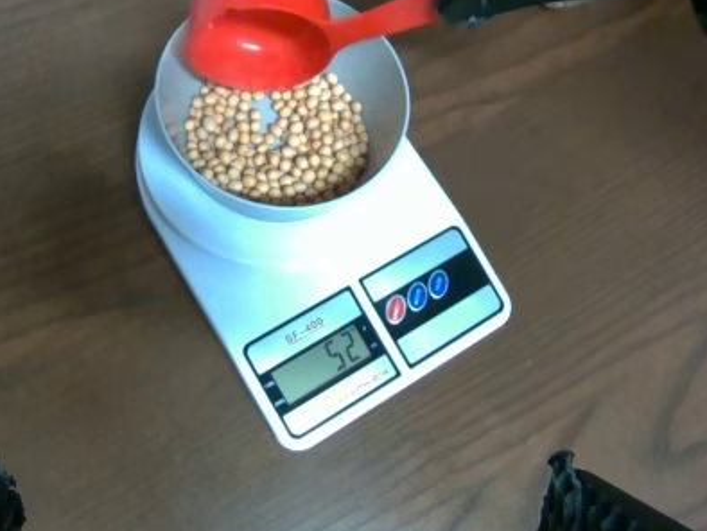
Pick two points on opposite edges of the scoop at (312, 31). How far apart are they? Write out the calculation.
Actual size ≈ 8.8 cm
Opposite edges: (189, 31), (401, 31)
Size in pixels = 401 − 189 = 212 px
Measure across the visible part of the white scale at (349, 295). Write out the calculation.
Actual size ≈ 15.0 cm
Opposite edges: (195, 294), (421, 158)
Size in pixels = √((421 − 195)² + (294 − 158)²) = 264 px
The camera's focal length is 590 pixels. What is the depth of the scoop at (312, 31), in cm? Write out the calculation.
Depth = focal length × actual size / size in pixels = 590 × 8.8 / 212 = 24.5 cm
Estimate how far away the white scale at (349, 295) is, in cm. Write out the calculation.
Depth = focal length × actual size / size in pixels = 590 × 15.0 / 264 = 33.5 cm
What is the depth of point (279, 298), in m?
0.31
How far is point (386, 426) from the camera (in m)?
0.32
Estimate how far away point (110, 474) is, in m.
0.30
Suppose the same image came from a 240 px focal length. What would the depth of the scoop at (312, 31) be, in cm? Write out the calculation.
Depth = focal length × actual size / size in pixels = 240 × 8.8 / 212 = 10.0 cm
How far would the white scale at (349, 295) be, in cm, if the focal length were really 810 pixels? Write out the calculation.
Depth = focal length × actual size / size in pixels = 810 × 15.0 / 264 = 46.0 cm
